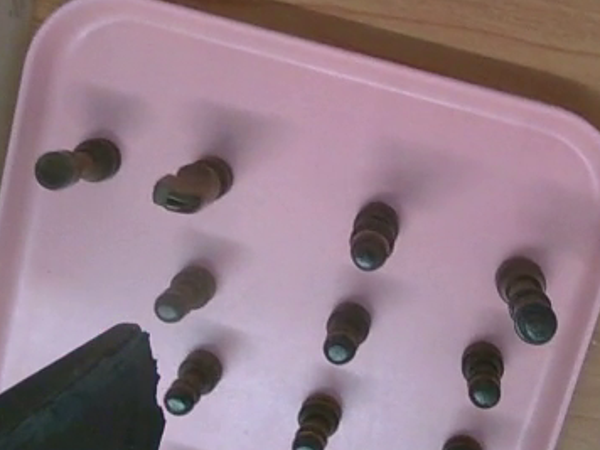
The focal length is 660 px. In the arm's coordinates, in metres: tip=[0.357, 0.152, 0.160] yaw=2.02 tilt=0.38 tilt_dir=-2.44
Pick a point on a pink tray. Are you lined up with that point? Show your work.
Pink tray: pixel (492, 176)
Spot straight below the gripper: (431, 197)
Offset right in the image ≈ 0.022 m
Offset up in the image ≈ 0.008 m
Image right, in the arm's axes = (cos(yaw), sin(yaw)) = (cos(2.02), sin(2.02)) = (-0.434, 0.901)
Image up, in the arm's axes = (-sin(yaw), cos(yaw)) = (-0.901, -0.434)
Move = offset right × image right + offset up × image up = 0.022 × (-0.434, 0.901) + 0.008 × (-0.901, -0.434) = (-0.017, 0.016) m
New position = tip + move = (0.357, 0.152) + (-0.017, 0.016) = (0.340, 0.168) m
Distance to move = √((-0.017)² + 0.016²) = 0.023 m
Lined up (within 0.02 m)? 0.023 ≥ 0.02, so no
